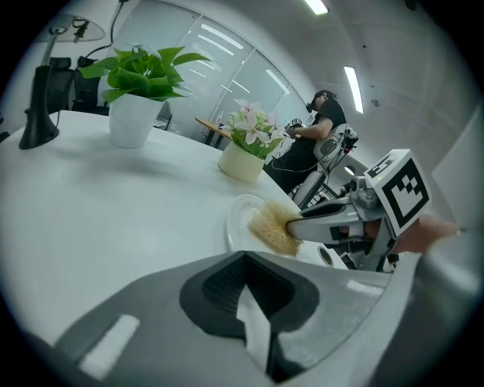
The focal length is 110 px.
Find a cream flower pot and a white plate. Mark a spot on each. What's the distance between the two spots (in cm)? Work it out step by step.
Cream flower pot: at (239, 164), depth ≈ 27.7 cm
White plate: at (246, 205), depth ≈ 21.1 cm
Gap across the image ≈ 9.7 cm
Depth gap = 27.7 - 21.1 = 6.6 cm
Straight-line distance = √(gap across the image² + depth gap²) = √(9.7² + 6.6²) = 11.7 cm
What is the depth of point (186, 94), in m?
1.353
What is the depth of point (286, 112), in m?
2.284
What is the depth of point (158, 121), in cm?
124.2
